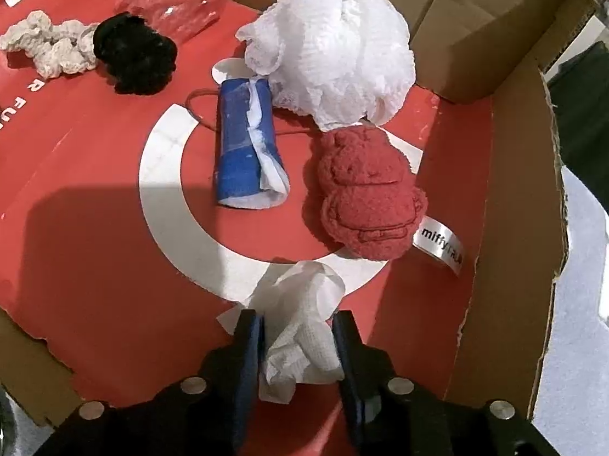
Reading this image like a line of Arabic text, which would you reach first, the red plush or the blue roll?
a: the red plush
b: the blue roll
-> a
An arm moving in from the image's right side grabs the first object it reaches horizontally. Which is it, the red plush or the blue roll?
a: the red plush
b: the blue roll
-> a
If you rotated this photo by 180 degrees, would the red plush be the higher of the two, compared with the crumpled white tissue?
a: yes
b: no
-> b
